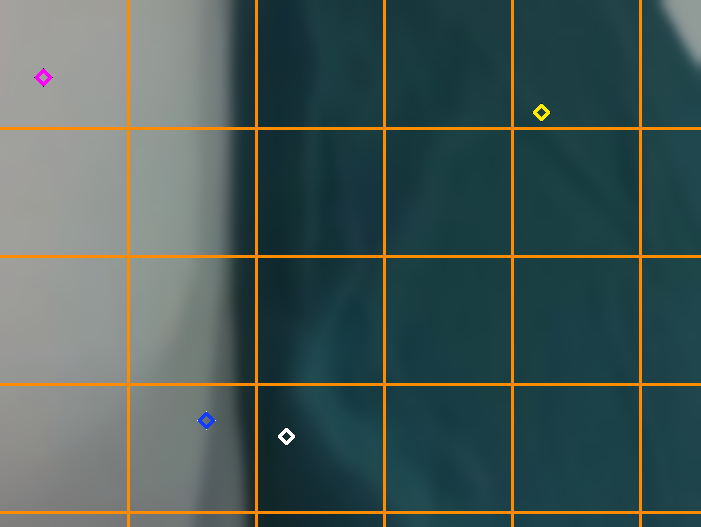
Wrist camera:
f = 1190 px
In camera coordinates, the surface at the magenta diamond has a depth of 0.26m.
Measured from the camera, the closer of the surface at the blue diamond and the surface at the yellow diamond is the surface at the blue diamond.
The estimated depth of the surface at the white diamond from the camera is 0.26m.
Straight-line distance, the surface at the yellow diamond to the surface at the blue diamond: 0.27m.
